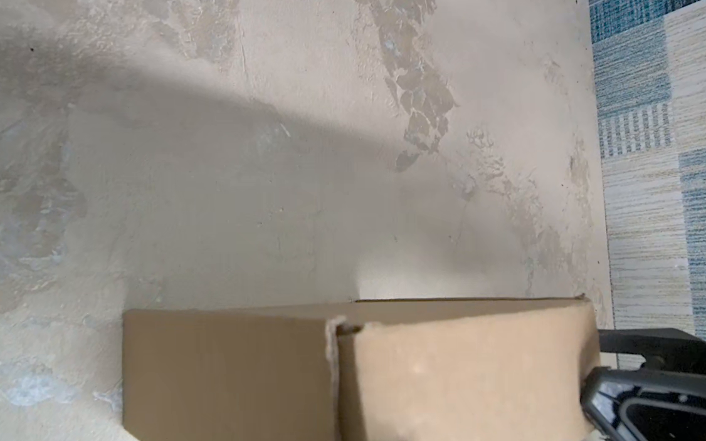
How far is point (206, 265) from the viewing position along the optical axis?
22.4cm

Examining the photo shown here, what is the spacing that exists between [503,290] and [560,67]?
1.188 ft

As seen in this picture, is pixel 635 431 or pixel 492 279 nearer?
pixel 635 431

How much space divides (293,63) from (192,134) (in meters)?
0.089

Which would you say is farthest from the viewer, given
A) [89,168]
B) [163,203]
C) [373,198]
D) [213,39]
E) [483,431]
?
[373,198]

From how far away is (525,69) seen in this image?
542 millimetres

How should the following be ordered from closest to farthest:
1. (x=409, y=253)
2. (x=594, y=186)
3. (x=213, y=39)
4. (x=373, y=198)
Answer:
(x=213, y=39) → (x=373, y=198) → (x=409, y=253) → (x=594, y=186)

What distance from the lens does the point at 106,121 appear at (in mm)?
201

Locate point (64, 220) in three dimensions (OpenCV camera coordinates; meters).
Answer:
(-0.125, 0.001, 0.184)

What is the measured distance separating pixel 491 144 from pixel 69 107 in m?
0.385

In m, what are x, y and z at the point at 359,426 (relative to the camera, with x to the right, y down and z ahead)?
(0.001, 0.039, 0.083)

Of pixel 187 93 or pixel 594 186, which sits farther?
pixel 594 186

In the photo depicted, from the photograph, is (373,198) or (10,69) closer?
(10,69)

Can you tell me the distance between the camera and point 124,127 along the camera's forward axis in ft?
0.677

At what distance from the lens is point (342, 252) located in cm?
29.2

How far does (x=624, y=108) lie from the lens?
2.457 ft

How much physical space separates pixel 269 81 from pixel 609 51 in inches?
29.18

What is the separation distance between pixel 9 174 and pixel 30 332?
2.41 inches

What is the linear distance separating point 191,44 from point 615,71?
775 mm

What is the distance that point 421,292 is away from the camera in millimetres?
348

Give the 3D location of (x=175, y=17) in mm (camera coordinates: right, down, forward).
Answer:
(-94, -99, 232)

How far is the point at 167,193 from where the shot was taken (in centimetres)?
21.5

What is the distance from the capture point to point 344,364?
0.085 m
